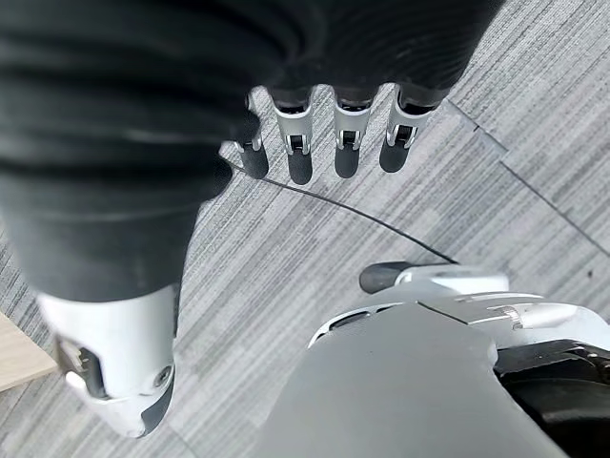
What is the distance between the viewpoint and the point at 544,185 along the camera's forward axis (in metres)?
0.529

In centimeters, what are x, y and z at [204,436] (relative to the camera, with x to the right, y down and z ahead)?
(-20.0, 45.2, 71.0)

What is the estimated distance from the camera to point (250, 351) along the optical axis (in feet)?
2.202

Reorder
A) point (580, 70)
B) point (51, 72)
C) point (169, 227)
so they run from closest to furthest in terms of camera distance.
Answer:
point (51, 72) → point (169, 227) → point (580, 70)

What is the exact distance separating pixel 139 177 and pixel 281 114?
4.84 inches

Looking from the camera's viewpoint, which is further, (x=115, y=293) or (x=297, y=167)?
(x=297, y=167)

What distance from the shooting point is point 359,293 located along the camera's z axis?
0.610 metres

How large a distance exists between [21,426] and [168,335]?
1.179 meters

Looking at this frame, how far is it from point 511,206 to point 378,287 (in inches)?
10.85

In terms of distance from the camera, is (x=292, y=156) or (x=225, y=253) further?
(x=225, y=253)

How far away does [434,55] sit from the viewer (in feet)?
0.232

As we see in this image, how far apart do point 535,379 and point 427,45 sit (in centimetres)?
14.9

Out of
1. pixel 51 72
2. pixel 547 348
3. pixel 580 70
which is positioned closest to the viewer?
pixel 51 72

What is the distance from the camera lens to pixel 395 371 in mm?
129

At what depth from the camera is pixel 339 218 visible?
61.0cm

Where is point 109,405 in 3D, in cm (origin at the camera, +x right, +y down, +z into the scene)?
(-4.7, 4.2, 7.9)

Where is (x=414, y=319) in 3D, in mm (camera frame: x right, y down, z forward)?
(71, 43, 171)

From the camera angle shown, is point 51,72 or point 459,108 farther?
point 459,108

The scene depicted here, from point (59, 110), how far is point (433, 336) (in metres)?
0.164

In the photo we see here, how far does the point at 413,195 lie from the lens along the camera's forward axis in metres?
0.576

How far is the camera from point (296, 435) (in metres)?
0.114

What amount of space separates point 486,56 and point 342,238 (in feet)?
1.354

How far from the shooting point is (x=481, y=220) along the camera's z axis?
554 millimetres
